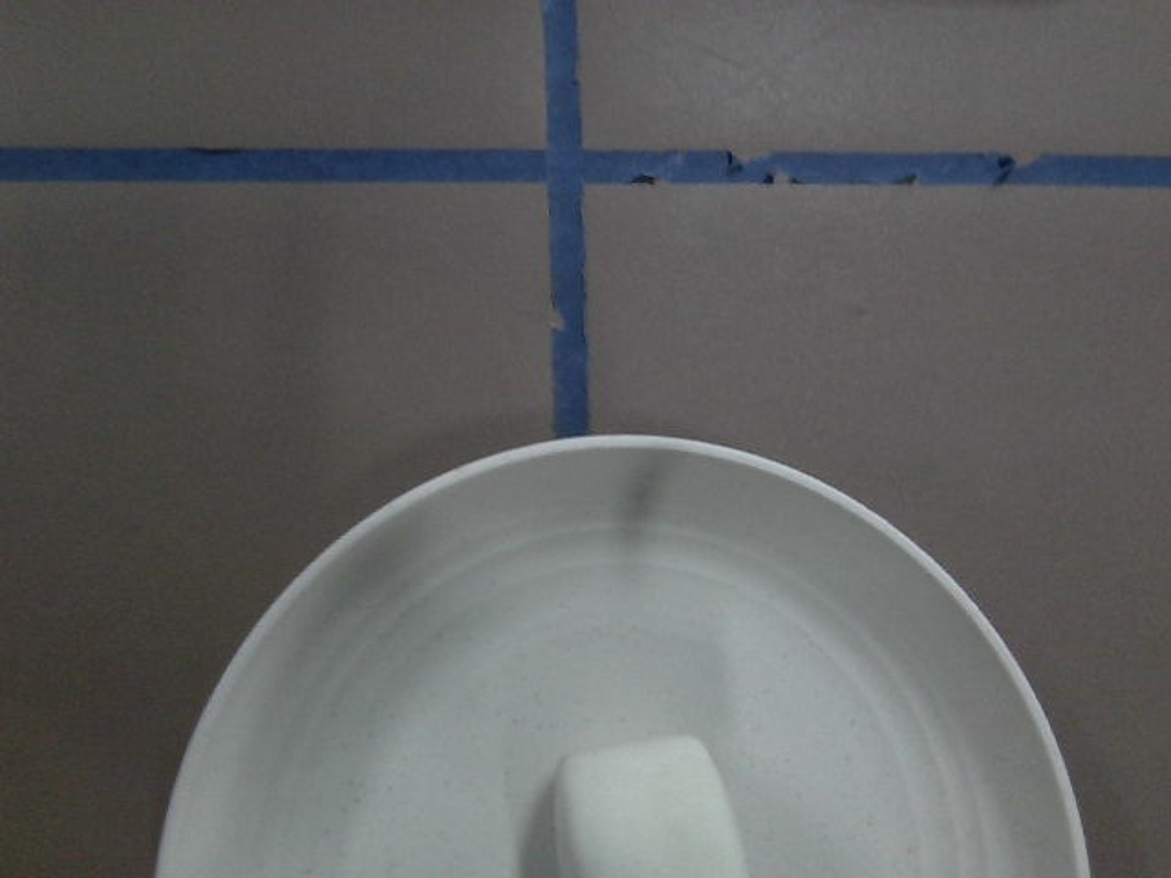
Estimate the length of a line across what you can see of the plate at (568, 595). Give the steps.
Real size ≈ 17.3 cm
Opposite edges: (235, 657), (1010, 657)
Apparent size = 1010 - 235 = 775 px
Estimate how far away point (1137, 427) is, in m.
0.235
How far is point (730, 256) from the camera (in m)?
0.238
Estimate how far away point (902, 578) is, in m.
0.200
